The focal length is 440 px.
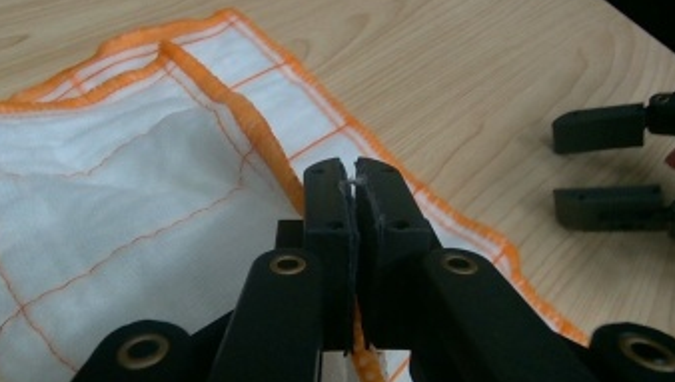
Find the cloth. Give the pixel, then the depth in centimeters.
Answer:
(84, 191), 14.9 centimeters

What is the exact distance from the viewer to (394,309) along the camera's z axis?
3.29 inches

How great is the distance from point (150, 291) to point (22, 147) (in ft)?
0.25

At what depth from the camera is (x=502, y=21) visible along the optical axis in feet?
0.99

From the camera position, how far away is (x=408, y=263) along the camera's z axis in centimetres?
8.1

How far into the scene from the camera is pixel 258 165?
174 mm

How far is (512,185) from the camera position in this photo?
0.23 m

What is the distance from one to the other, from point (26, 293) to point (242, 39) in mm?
154

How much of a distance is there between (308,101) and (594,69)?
0.713ft

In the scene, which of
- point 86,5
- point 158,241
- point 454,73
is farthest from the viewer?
point 454,73

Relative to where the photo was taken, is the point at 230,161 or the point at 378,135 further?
the point at 378,135

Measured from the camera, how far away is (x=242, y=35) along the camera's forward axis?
0.22 m

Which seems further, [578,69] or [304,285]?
[578,69]

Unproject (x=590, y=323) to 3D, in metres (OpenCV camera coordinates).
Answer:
(0.110, 0.058, 0.198)

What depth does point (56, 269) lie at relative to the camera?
0.12m

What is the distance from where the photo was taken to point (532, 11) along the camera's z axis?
1.061 feet

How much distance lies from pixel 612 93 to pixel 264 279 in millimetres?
311

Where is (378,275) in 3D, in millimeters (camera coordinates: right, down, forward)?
(7, 16, 82)
